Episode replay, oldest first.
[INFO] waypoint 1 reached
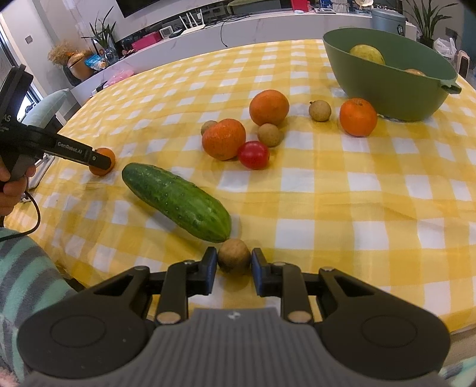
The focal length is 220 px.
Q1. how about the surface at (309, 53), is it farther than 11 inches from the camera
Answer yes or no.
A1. Yes.

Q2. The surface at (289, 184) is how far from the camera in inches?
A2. The estimated depth of the surface at (289, 184) from the camera is 7.8 inches.

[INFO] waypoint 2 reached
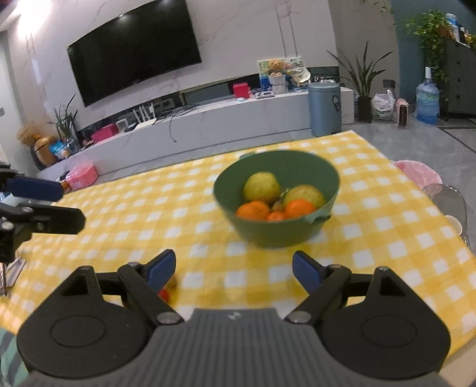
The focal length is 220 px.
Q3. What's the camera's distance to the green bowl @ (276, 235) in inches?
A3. The z-distance from the camera to the green bowl @ (276, 235) is 10.8 inches.

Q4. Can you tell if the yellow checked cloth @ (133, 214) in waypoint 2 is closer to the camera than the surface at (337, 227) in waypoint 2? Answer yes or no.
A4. No.

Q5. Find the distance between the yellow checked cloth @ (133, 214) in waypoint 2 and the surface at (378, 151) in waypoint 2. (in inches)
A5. The actual distance between the yellow checked cloth @ (133, 214) in waypoint 2 and the surface at (378, 151) in waypoint 2 is close to 24.4 inches.

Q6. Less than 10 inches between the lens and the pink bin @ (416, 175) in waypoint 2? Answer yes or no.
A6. No.

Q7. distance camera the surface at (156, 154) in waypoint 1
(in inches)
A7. The camera sees the surface at (156, 154) in waypoint 1 at a depth of 10.9 inches.

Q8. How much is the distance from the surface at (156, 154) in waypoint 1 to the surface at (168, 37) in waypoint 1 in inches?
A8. The distance of the surface at (156, 154) in waypoint 1 from the surface at (168, 37) in waypoint 1 is about 76.9 inches.

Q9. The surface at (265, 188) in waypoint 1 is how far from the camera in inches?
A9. Looking through the camera, the surface at (265, 188) in waypoint 1 is about 7.9 inches away.

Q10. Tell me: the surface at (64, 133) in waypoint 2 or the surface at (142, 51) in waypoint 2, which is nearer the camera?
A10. Looking at the surface at (64, 133) in waypoint 2 and the surface at (142, 51) in waypoint 2, the camera sits closer to the surface at (142, 51) in waypoint 2.

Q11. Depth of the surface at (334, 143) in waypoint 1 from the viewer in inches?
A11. The distance between the lens and the surface at (334, 143) in waypoint 1 is 8.3 inches.

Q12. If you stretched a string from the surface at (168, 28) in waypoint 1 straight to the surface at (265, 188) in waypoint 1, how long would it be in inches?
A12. The distance separating the surface at (168, 28) in waypoint 1 and the surface at (265, 188) in waypoint 1 is roughly 82.4 inches.

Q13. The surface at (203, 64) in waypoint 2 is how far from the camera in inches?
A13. Measured from the camera, the surface at (203, 64) in waypoint 2 is 63.2 inches away.

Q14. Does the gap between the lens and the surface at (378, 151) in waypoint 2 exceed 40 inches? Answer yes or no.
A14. No.

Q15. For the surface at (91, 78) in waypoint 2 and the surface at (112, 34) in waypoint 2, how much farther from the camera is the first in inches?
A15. Depth-wise, the surface at (91, 78) in waypoint 2 exceeds the surface at (112, 34) in waypoint 2 by 8.7 inches.

